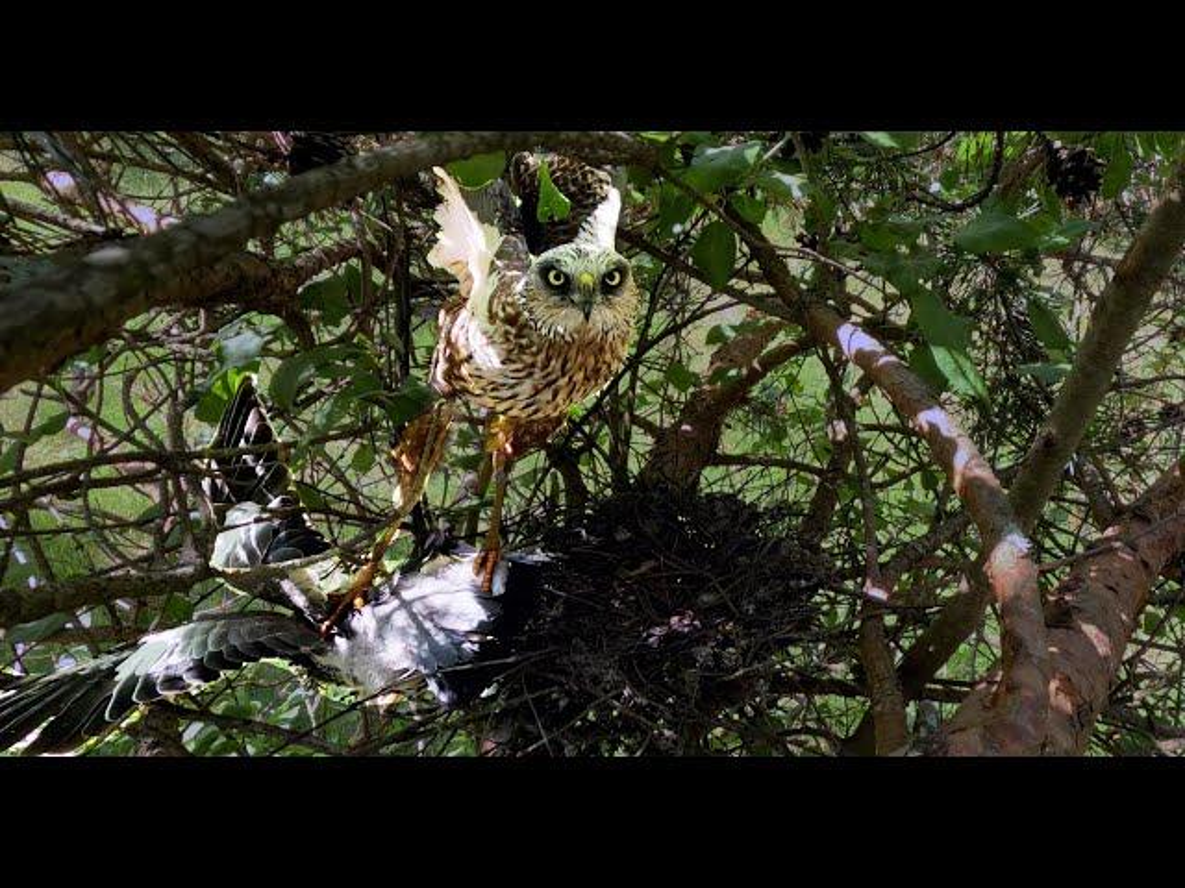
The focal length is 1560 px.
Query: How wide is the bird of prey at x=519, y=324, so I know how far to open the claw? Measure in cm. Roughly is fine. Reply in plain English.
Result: For the bird of prey at x=519, y=324, the width is 15 cm.
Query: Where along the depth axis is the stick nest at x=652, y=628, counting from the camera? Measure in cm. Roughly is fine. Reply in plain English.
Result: From where the picture was taken, the stick nest at x=652, y=628 is about 112 cm away.
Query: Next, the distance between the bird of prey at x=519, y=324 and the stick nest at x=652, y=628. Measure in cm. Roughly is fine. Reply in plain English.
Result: Measured in 3D, the distance from the bird of prey at x=519, y=324 to the stick nest at x=652, y=628 is 24 cm.
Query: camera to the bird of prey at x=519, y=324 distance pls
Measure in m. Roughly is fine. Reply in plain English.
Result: From the lens, the bird of prey at x=519, y=324 is about 1.06 m away.
